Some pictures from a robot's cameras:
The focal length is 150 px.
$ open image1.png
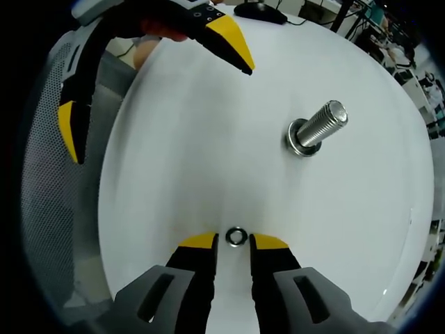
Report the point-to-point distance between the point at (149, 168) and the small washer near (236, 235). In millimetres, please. 105 millimeters
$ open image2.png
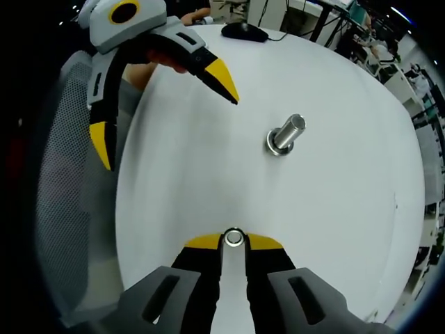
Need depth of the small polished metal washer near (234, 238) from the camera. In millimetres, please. 127 millimeters
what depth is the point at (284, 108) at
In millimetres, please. 199 millimeters
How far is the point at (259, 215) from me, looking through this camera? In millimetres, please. 168 millimeters
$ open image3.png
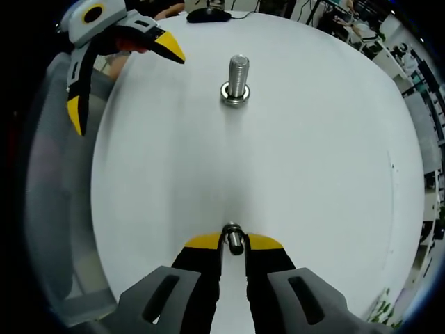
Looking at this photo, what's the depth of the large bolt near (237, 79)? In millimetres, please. 129 millimeters
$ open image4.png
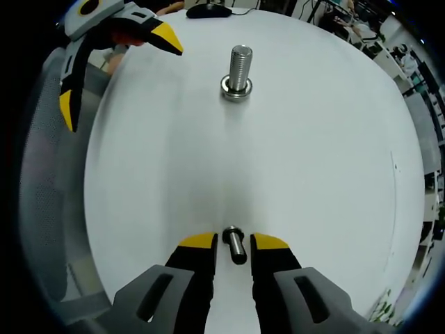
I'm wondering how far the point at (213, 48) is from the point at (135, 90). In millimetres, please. 137 millimeters
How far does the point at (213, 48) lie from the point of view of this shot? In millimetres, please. 176 millimeters
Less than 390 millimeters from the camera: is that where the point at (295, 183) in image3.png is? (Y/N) Y
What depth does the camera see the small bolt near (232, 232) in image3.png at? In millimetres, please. 125 millimeters
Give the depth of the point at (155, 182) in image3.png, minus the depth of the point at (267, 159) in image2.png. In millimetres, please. -27 millimeters
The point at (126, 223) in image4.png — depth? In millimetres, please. 132 millimeters
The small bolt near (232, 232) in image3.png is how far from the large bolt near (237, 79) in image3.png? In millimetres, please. 148 millimeters
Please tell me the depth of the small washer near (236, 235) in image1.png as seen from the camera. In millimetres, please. 120 millimeters
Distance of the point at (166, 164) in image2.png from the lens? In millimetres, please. 179 millimeters
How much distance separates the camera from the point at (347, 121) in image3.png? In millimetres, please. 179 millimeters
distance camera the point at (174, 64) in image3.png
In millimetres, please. 186 millimeters
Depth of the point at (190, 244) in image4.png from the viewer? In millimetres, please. 86 millimeters
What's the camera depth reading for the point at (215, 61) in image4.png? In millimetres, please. 171 millimeters
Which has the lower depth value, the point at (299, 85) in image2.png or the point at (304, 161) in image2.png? the point at (304, 161) in image2.png
